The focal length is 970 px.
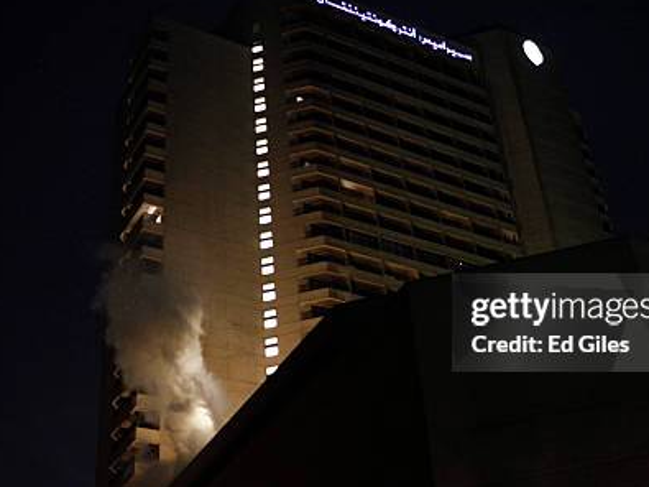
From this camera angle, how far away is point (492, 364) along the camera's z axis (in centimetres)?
2514

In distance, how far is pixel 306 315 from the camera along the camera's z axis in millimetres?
65107

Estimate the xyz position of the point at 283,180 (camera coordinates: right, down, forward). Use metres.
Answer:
(-3.06, -4.72, 72.11)

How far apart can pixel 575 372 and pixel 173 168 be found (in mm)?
49431

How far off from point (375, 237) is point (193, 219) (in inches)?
520

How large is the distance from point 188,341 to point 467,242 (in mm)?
25147

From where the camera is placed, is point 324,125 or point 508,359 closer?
point 508,359

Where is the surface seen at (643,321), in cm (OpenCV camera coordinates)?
(837, 205, 2514)

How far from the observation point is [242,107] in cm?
7686

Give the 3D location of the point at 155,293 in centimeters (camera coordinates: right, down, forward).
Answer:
(-1086, 321, 6264)

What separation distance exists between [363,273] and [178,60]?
23867mm

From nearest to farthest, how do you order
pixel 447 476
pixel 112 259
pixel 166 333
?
pixel 447 476
pixel 166 333
pixel 112 259

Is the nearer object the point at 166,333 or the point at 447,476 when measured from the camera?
the point at 447,476

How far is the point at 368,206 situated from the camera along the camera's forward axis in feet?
236

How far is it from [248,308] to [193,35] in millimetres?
26183

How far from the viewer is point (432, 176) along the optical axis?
255 feet

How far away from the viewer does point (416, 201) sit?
74652 mm

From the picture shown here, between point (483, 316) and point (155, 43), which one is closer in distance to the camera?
point (483, 316)

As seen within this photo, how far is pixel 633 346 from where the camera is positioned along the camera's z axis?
80.7 feet

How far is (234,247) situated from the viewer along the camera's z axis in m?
68.0

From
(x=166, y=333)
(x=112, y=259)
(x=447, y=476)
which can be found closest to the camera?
(x=447, y=476)

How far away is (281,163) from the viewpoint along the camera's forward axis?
2877 inches

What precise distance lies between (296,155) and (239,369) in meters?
18.3
